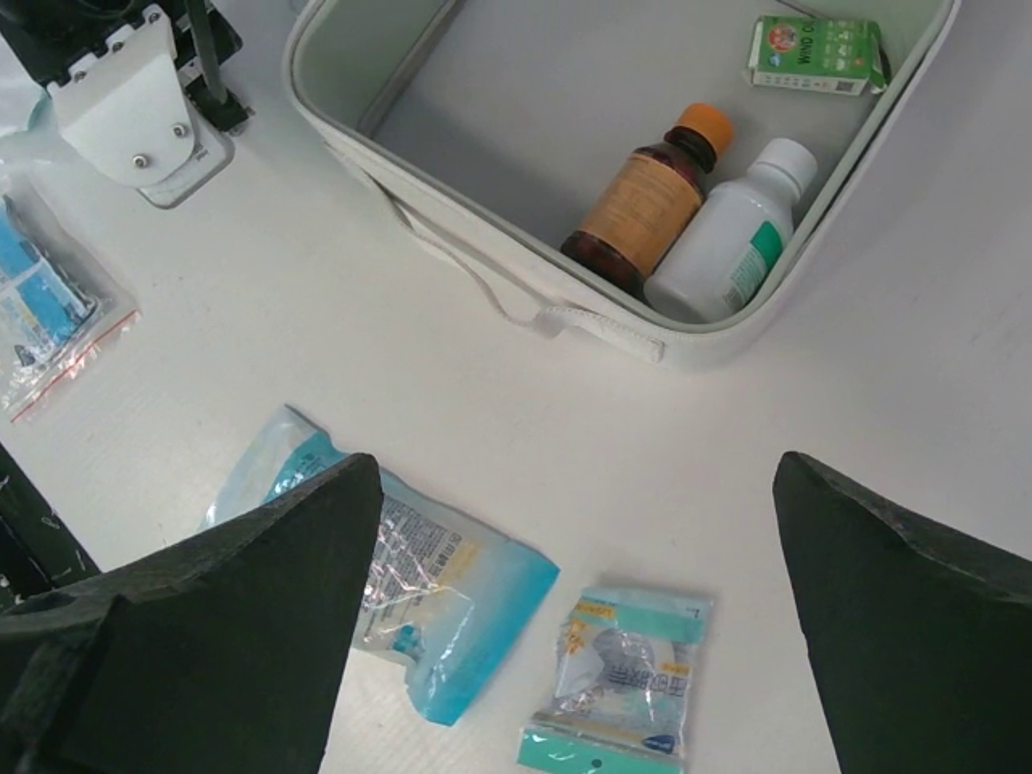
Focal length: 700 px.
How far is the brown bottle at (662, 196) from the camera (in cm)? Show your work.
Actual size ≈ 4.0 cm
Edges: (622, 169), (692, 216)
Apparent size = sqrt((692 - 622)^2 + (216 - 169)^2) = 84 px
Distance = focal length * actual size / apparent size = 700 * 4.0 / 84 = 33.3 cm
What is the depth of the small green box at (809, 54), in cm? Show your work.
Actual size ≈ 6.7 cm
Edges: (751, 51), (883, 59)
Apparent size = sqrt((883 - 751)^2 + (59 - 51)^2) = 132 px
Distance = focal length * actual size / apparent size = 700 * 6.7 / 132 = 35.5 cm
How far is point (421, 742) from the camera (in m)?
0.338
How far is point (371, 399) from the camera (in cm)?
37.1
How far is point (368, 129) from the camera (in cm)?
38.6
